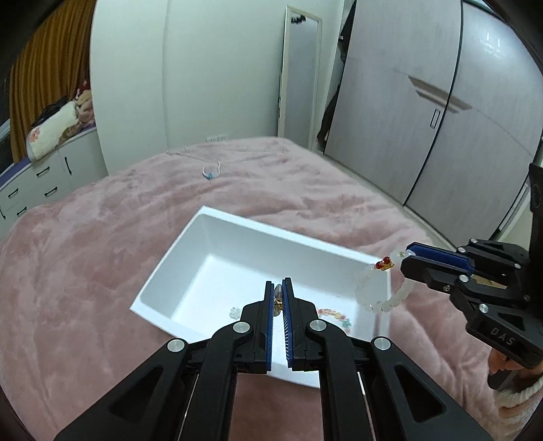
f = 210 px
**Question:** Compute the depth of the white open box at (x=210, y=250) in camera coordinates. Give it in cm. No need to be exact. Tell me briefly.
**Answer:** Estimated at 35 cm.

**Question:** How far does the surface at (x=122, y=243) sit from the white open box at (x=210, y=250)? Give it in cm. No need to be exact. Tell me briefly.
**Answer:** approx 19 cm

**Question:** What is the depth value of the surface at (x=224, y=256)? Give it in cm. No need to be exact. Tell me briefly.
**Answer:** 35 cm or so.

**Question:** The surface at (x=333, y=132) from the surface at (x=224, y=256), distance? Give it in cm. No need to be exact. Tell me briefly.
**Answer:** Estimated: 175 cm.

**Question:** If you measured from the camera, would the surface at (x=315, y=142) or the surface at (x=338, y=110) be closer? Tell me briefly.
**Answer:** The surface at (x=338, y=110), by the look of it.

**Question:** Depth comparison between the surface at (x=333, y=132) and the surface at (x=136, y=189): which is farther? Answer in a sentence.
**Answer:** The surface at (x=333, y=132) is deeper.

